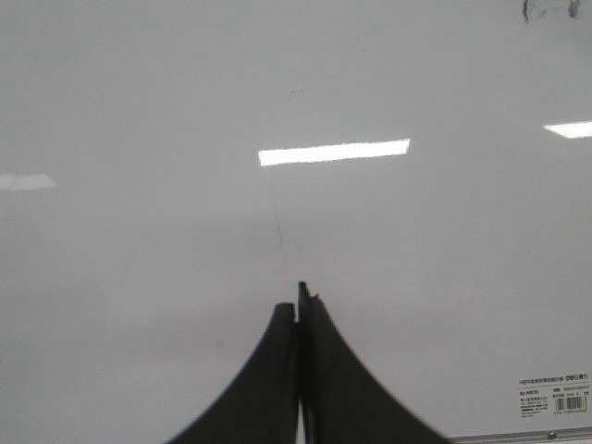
In the camera image, does the small printed label seen at [553, 396] fail to be on the gripper's left?
yes
Before grasping, the arm should get the board seen at [139, 92] into the image centre. Should the camera yaw right or left?
left
Which half of the photo could be discarded by mistake without losing the small printed label seen at [553, 396], left or right?
left
